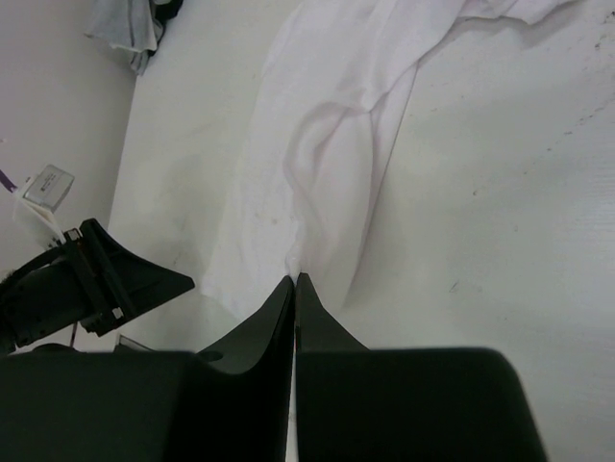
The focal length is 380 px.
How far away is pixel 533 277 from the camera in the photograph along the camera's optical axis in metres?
0.204

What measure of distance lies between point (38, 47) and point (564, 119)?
80.3 cm

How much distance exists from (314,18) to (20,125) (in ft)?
1.850

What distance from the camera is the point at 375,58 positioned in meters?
0.310

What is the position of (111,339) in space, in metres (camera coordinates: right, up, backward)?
(-0.306, -0.162, -0.581)

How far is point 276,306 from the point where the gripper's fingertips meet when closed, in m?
0.040

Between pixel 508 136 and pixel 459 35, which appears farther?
pixel 459 35

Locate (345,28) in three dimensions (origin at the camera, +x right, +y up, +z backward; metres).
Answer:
(0.033, 0.187, -0.341)

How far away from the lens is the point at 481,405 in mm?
30

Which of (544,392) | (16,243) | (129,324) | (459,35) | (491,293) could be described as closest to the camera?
(544,392)

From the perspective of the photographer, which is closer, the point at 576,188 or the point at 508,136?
the point at 576,188

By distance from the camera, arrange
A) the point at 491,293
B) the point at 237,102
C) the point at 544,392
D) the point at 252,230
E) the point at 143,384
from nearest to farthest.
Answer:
the point at 143,384 < the point at 544,392 < the point at 491,293 < the point at 252,230 < the point at 237,102

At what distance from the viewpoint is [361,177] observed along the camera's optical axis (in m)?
0.284

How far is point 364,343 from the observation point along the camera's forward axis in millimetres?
270

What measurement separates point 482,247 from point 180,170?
0.419 m

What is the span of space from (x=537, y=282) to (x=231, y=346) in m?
0.186

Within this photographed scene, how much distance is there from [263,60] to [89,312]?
12.40 inches

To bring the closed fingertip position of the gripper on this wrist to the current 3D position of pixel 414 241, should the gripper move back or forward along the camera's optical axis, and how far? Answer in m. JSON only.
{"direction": "forward", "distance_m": 0.109}

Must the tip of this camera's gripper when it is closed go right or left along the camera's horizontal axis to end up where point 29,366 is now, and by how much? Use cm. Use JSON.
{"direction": "left", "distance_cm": 2.0}

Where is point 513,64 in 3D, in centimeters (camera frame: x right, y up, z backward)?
(12.7, 10.5, -23.2)

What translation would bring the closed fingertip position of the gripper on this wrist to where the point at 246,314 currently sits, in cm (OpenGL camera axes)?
(-5.6, -5.8, -21.8)

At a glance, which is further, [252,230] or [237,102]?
[237,102]

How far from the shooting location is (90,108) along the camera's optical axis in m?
0.714

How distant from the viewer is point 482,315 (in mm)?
219

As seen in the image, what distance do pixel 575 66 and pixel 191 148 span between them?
430mm

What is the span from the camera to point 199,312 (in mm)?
426

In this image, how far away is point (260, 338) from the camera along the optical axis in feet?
0.285
